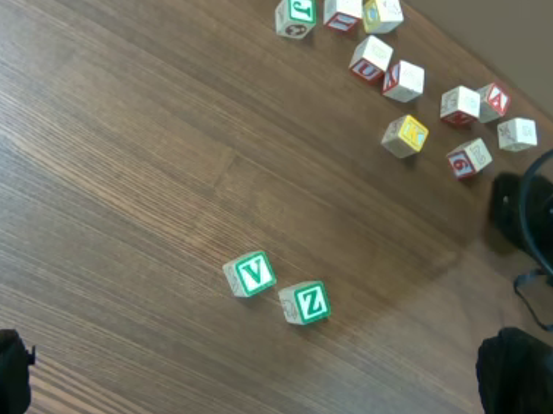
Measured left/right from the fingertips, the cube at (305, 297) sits 4 cm right.
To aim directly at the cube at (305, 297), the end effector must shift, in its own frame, down.
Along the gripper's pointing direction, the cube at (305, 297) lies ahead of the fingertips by 25 cm.
